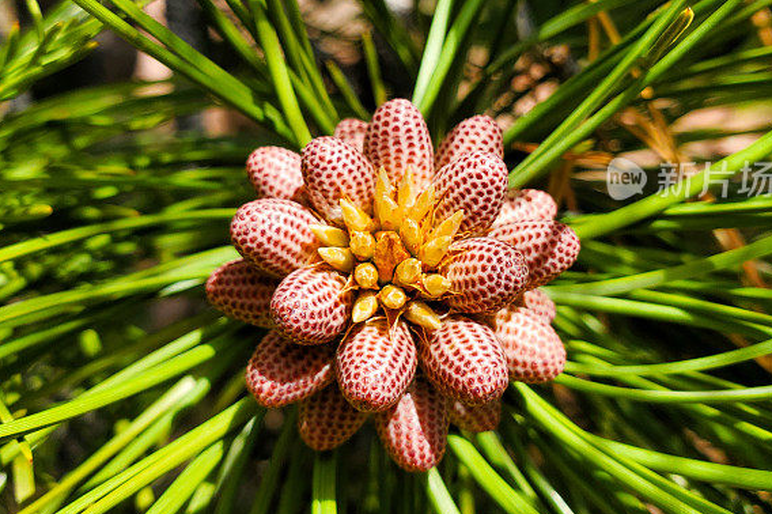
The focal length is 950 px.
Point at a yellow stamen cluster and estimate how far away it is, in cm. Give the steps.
Location: (393, 250)
Edges: (379, 169), (407, 318)
Apparent size = √((407 − 379)² + (318 − 169)²) = 152 px
Physical size ≈ 1.7 cm
Distance from the camera = focal length × physical size ÷ apparent size = 950 × 1.7 ÷ 152 = 10.6 cm
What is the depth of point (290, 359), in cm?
10.5
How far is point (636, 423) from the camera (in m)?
0.13
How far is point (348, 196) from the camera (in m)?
0.11
